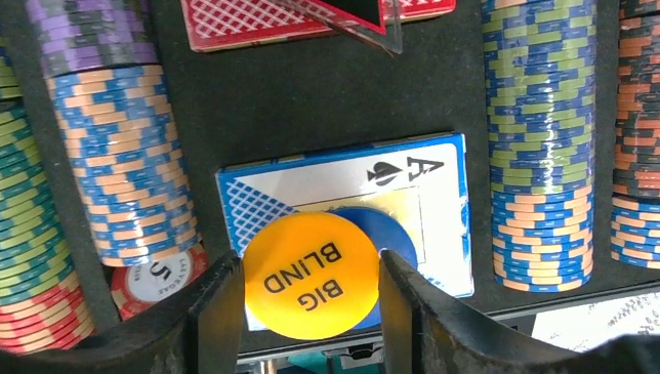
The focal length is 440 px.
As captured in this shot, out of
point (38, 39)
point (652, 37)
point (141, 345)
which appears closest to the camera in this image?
point (141, 345)

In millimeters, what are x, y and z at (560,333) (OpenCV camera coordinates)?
(134, 86, 259)

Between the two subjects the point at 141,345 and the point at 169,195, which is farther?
the point at 169,195

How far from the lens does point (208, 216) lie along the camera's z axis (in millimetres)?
169

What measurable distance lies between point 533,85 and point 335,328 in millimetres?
108

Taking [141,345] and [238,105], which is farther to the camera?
[238,105]

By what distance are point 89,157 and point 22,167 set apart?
30mm

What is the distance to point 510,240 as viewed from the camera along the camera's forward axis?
0.572ft

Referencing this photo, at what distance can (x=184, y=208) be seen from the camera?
0.161m

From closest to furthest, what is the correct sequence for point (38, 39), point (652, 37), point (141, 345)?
point (141, 345) → point (38, 39) → point (652, 37)

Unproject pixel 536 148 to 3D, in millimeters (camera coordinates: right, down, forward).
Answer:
(73, -14, 161)

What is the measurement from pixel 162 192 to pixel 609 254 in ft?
0.601

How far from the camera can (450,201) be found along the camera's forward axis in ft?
0.548

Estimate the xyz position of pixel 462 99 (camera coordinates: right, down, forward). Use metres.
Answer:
(0.049, -0.032, 0.168)

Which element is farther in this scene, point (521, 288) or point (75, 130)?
point (521, 288)

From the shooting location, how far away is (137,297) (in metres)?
0.170

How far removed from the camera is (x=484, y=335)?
0.077 meters

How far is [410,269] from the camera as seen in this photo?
4.78 inches

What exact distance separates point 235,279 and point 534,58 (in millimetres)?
122

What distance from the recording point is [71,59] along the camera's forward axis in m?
0.137

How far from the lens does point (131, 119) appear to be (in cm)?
14.5

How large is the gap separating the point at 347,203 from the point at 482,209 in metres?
0.056

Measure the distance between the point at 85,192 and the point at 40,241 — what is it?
0.029 meters
